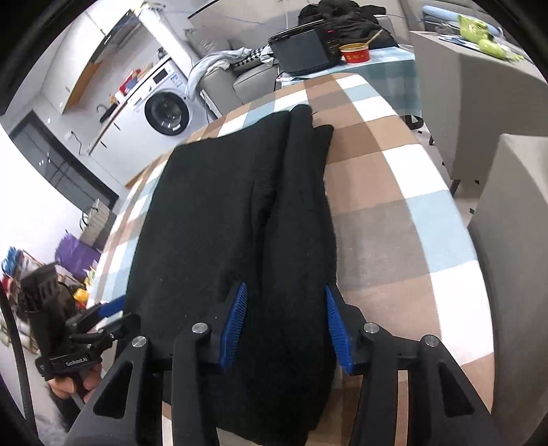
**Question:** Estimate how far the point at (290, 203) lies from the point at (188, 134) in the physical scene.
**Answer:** I get 88.3 inches.

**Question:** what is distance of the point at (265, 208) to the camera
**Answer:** I'd estimate 7.1 inches.

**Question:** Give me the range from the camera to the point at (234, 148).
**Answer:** It's 10.3 inches away.

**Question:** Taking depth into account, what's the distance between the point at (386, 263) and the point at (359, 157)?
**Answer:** I'd say 4.8 inches.

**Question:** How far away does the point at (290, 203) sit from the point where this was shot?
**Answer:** Roughly 6.7 inches from the viewpoint.

